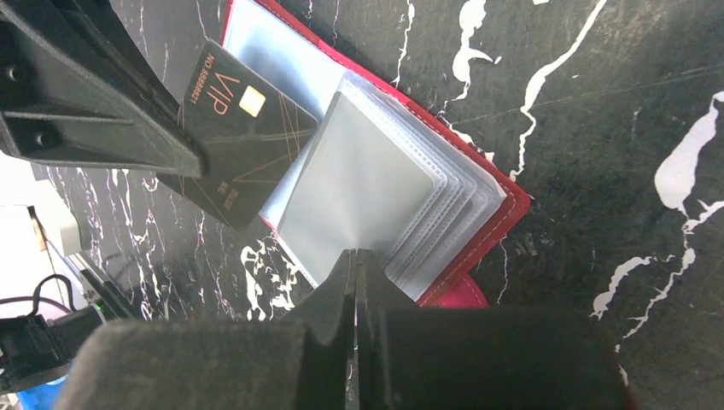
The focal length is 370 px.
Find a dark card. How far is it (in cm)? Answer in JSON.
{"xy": [249, 128], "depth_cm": 15.9}
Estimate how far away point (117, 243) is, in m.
0.425
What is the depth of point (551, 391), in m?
0.029
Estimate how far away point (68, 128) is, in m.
0.170
